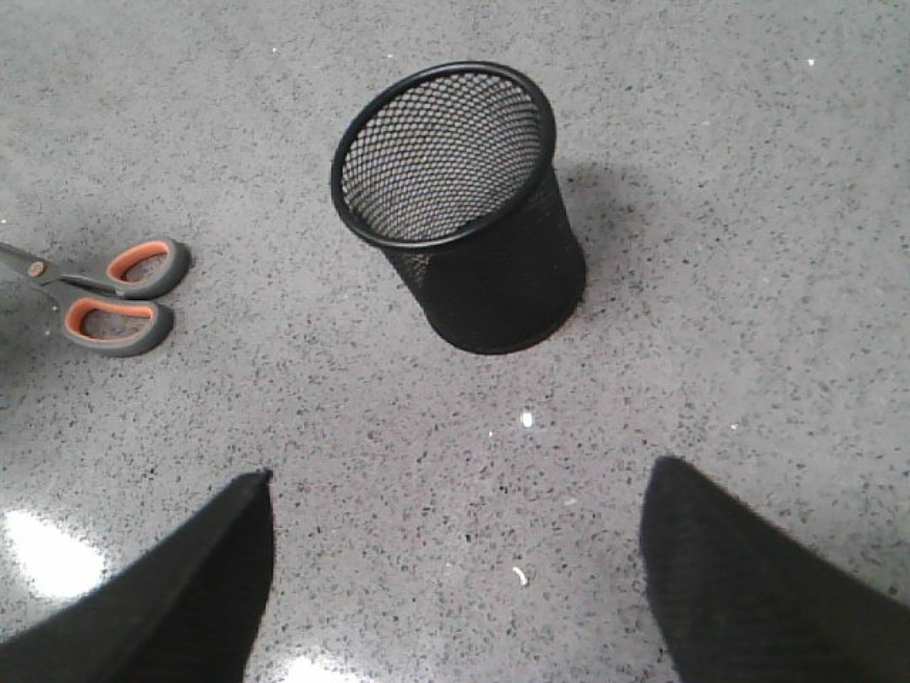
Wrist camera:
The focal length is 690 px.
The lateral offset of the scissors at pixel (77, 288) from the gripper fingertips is 0.226 meters to the left.
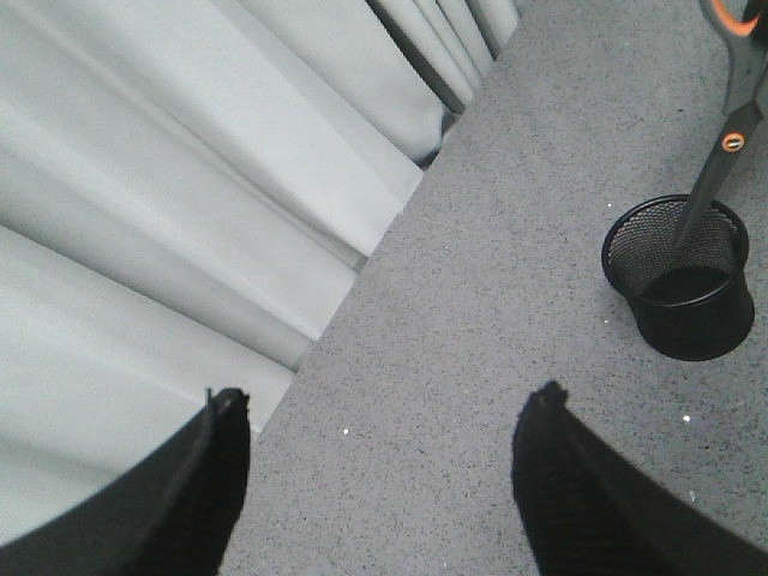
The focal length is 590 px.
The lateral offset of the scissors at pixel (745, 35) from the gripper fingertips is 0.196 meters to the right.
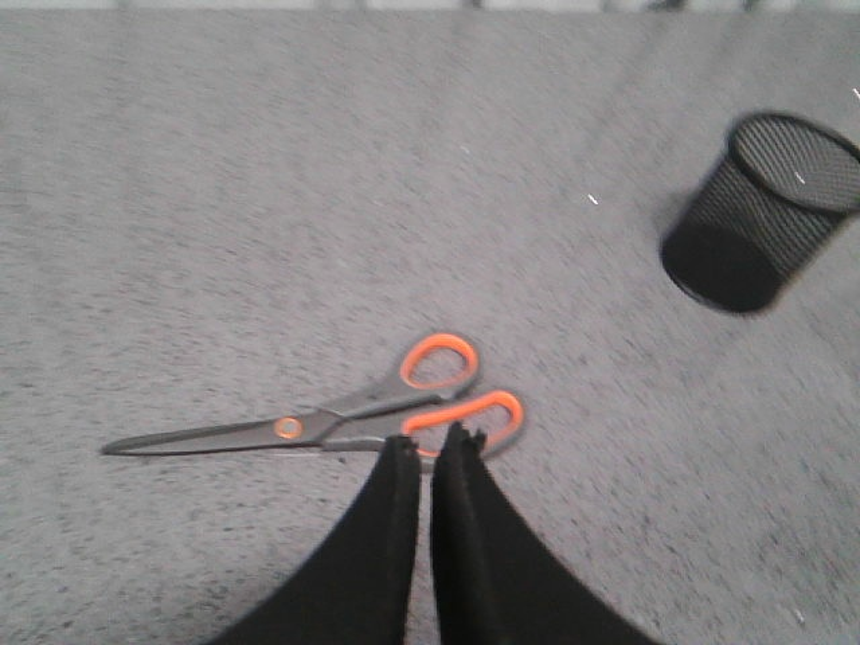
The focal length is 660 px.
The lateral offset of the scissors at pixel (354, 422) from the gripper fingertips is 0.035 meters to the left.
